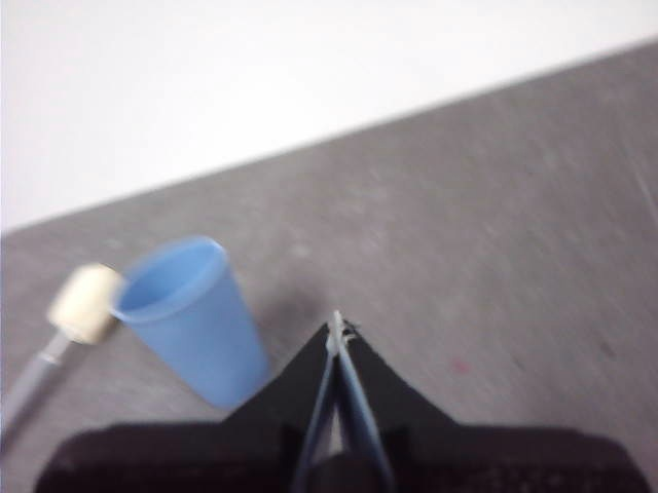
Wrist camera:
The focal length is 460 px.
tool tip to the ribbed light-blue plastic cup ... 18.5 cm.
